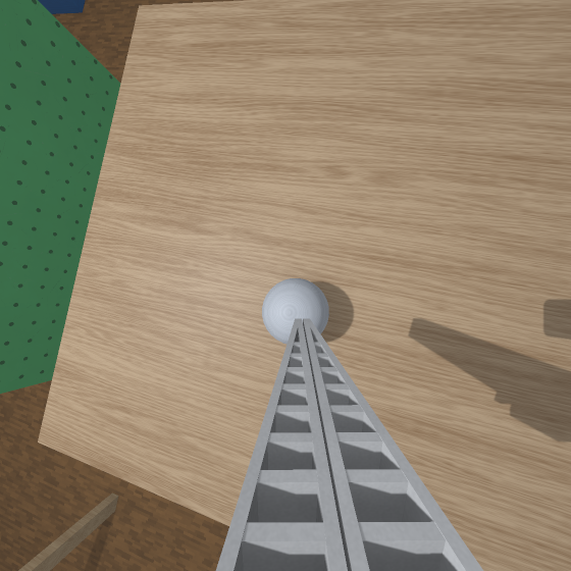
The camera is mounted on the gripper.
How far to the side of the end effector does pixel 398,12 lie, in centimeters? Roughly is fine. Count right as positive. 12
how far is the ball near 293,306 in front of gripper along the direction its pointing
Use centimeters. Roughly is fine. 8
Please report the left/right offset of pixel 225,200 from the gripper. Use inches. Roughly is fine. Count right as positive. -3
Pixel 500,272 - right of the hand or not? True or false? true
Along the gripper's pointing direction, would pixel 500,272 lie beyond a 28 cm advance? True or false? false
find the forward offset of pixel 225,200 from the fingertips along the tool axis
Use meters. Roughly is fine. 0.21
